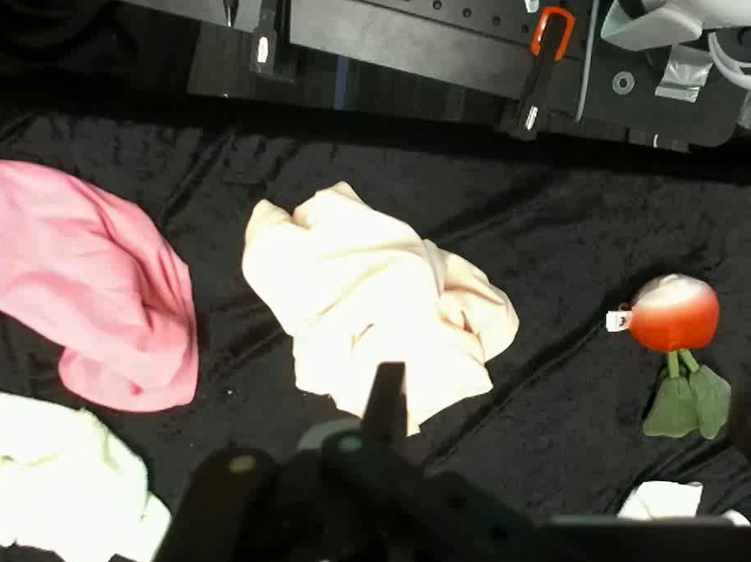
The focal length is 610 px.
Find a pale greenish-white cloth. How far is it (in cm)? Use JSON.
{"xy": [62, 482], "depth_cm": 61.4}
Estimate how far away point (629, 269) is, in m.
0.60
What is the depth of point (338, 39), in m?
0.51
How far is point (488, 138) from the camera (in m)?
0.57
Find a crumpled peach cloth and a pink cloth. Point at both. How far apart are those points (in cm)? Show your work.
Crumpled peach cloth: at (363, 297), depth ≈ 53.7 cm
Pink cloth: at (82, 289), depth ≈ 51.9 cm
Gap across the image ≈ 23.8 cm
Depth gap = 53.7 − 51.9 = 1.8 cm
Distance = √(gap across the image² + depth gap²) = √(23.8² + 1.8²) = 23.9 cm
